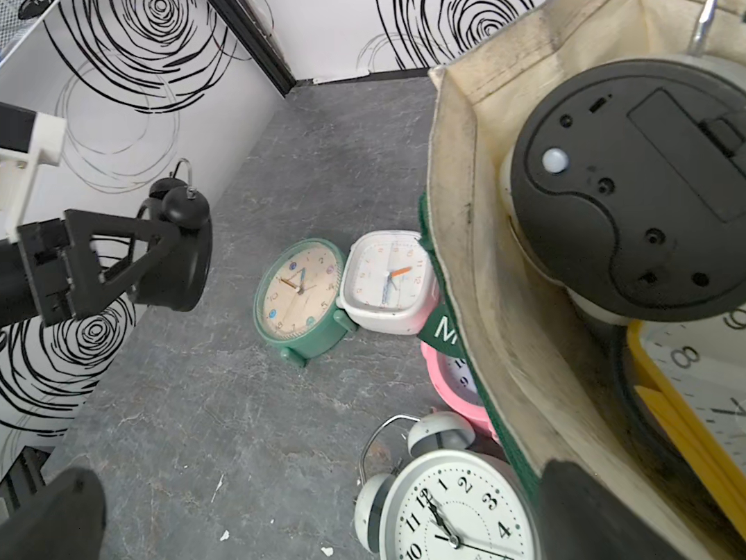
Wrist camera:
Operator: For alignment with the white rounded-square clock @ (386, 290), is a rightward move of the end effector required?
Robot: yes
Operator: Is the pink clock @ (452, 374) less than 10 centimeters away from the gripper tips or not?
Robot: no
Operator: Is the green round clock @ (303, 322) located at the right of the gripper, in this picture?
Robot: no
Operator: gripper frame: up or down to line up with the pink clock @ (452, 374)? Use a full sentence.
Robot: In the end effector's frame, pointing straight at the pink clock @ (452, 374) requires the gripper to move down.
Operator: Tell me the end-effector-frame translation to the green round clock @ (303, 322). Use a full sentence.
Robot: In the end effector's own frame, reaching the green round clock @ (303, 322) takes a move of 2.1 centimeters left, 22.1 centimeters down and 33.3 centimeters forward.
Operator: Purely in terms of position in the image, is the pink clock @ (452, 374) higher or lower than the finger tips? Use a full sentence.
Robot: In the image, the pink clock @ (452, 374) appears higher than the finger tips.
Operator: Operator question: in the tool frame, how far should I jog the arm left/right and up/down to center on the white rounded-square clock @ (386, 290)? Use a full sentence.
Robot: The alignment correction needed for the white rounded-square clock @ (386, 290) in the gripper frame is 6.1 centimeters right and 16.8 centimeters down.
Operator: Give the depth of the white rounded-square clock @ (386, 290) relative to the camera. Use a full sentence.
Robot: By my estimate, the white rounded-square clock @ (386, 290) is 44.7 centimeters from the camera.
